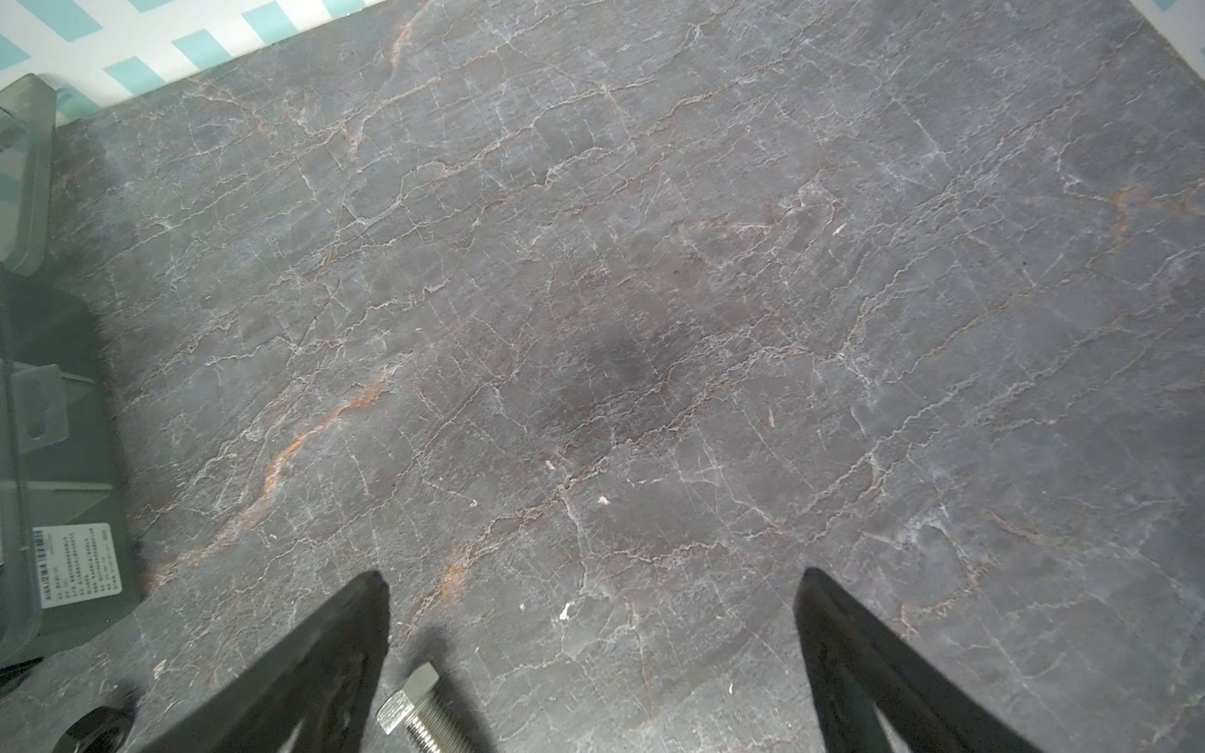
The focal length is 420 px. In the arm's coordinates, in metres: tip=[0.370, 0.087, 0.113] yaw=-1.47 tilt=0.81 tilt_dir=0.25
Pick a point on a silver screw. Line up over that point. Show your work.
Silver screw: at (412, 707)
Going straight down, the gripper lands at: (623, 556)
Offset right in the picture: about -0.084 m
Offset up in the picture: about -0.051 m
Picture right, in the arm's axes = (cos(yaw), sin(yaw)) = (cos(-1.47), sin(-1.47)) = (0.101, -0.995)
Picture up, in the arm's axes = (-sin(yaw), cos(yaw)) = (0.995, 0.101)
Move = offset right * picture right + offset up * picture up = -0.084 * (0.101, -0.995) + (-0.051) * (0.995, 0.101) = (-0.059, 0.078) m
New position = tip + move = (0.370, 0.087) + (-0.059, 0.078) = (0.311, 0.165) m
Length of the move = sqrt((-0.059)^2 + 0.078^2) = 0.098 m
Lined up before moving (within 0.02 m)? 0.098 >= 0.02, so no
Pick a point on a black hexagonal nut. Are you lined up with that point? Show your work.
Black hexagonal nut: at (102, 725)
Going straight down, the gripper lands at: (623, 556)
Offset right in the picture: about -0.233 m
Offset up in the picture: about -0.065 m
Picture right, in the arm's axes = (cos(yaw), sin(yaw)) = (cos(-1.47), sin(-1.47)) = (0.101, -0.995)
Picture up, in the arm's axes = (-sin(yaw), cos(yaw)) = (0.995, 0.101)
Move = offset right * picture right + offset up * picture up = -0.233 * (0.101, -0.995) + (-0.065) * (0.995, 0.101) = (-0.088, 0.225) m
New position = tip + move = (0.370, 0.087) + (-0.088, 0.225) = (0.282, 0.312) m
Length of the move = sqrt((-0.088)^2 + 0.225^2) = 0.242 m
Lined up (within 0.02 m)? 0.242 >= 0.02, so no
